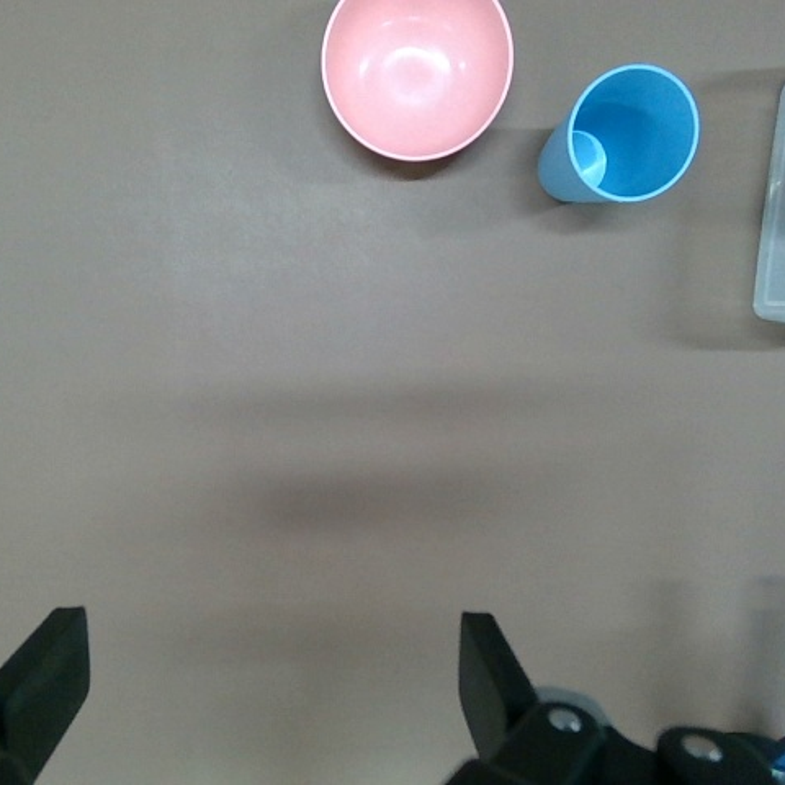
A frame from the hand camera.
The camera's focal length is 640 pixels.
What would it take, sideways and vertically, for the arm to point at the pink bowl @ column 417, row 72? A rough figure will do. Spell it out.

Nine centimetres to the right, then twenty-seven centimetres up.

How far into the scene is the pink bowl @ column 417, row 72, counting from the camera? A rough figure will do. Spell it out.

Forty-eight centimetres.

